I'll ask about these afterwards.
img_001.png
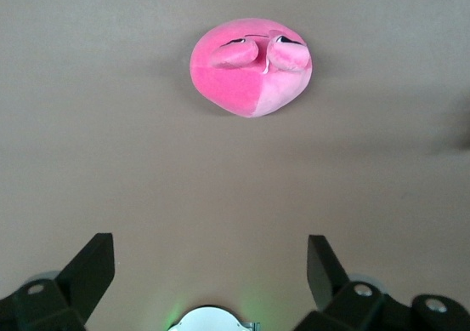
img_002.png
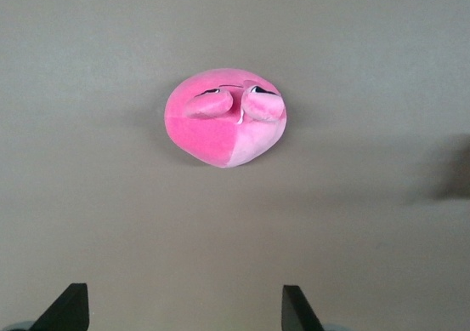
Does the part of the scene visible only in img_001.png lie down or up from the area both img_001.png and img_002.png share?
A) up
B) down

B

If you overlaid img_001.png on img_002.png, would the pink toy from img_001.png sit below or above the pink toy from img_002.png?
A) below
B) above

B

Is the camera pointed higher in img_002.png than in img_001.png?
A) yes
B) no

A

